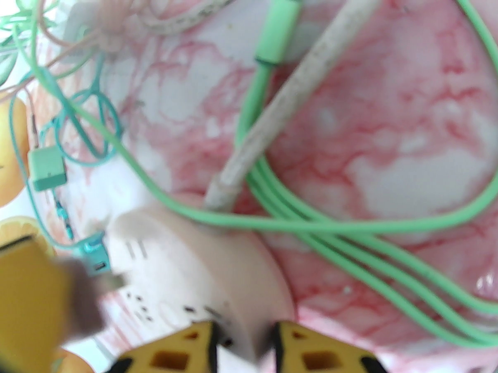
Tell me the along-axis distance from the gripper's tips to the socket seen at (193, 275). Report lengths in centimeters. 1.0 centimeters
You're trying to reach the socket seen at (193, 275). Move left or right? Left
